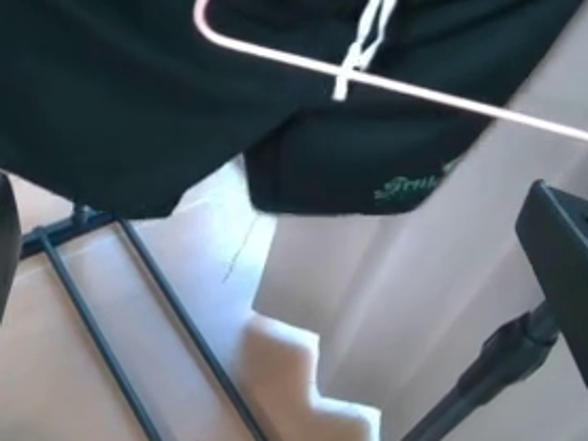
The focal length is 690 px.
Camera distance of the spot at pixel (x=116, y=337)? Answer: 1301 mm
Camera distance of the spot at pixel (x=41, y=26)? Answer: 576 mm
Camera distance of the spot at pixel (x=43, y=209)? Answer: 1427 mm
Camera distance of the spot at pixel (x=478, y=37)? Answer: 532 mm
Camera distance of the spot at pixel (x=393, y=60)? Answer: 556 mm
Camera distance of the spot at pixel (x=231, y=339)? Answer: 1351 mm
